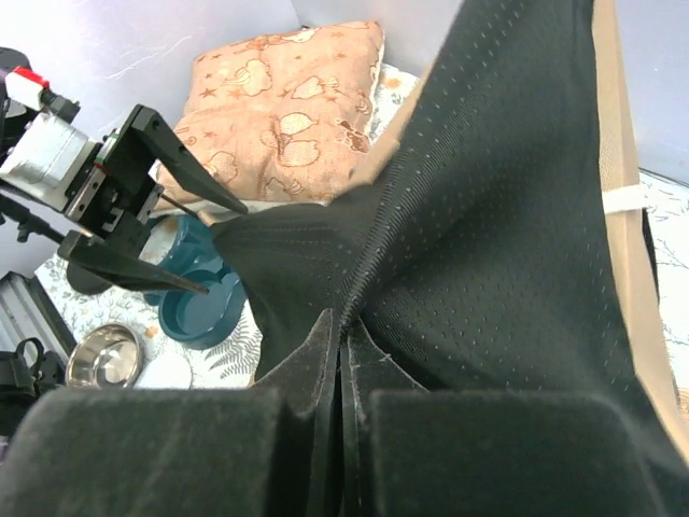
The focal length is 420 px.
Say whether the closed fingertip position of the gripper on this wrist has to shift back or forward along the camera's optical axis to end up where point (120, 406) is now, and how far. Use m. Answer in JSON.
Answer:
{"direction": "back", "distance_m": 0.116}

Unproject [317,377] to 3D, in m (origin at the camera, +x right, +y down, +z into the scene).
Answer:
(-0.006, 0.023, 0.086)

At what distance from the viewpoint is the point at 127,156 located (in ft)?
1.098

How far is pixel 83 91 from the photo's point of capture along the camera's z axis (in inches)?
27.13

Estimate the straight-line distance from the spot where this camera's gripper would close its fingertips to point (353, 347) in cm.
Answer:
4.5

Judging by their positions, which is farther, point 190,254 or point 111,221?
point 190,254

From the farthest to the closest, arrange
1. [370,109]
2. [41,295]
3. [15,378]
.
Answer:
[41,295] > [370,109] > [15,378]

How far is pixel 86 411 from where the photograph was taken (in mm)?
33

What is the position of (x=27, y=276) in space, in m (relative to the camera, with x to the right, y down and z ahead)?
(-0.582, 0.024, 0.767)

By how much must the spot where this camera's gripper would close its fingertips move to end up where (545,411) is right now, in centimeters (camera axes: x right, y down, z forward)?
(1.7, -0.7, -11.6)

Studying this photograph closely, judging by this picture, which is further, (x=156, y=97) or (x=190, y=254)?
(x=156, y=97)

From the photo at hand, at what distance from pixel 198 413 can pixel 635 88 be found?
24.59 inches

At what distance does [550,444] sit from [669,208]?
630 mm

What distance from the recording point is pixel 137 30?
2.278ft

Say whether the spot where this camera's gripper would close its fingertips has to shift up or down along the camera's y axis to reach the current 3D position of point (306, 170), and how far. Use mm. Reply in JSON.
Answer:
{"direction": "up", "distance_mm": 146}

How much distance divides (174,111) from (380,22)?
0.421 m

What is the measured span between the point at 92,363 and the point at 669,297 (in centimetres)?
76.5

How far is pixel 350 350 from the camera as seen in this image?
10.2cm

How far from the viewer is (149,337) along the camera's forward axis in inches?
24.66

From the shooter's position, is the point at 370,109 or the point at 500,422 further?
the point at 370,109

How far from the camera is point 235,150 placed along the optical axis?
60.2cm

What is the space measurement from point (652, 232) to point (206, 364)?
0.602 meters

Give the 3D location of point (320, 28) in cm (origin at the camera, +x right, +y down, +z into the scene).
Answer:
(-4.0, -38.1, 68.1)

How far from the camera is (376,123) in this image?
2.294 feet

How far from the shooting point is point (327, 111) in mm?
601

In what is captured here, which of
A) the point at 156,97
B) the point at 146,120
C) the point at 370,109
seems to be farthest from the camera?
the point at 156,97

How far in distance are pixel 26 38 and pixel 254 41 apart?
0.327m
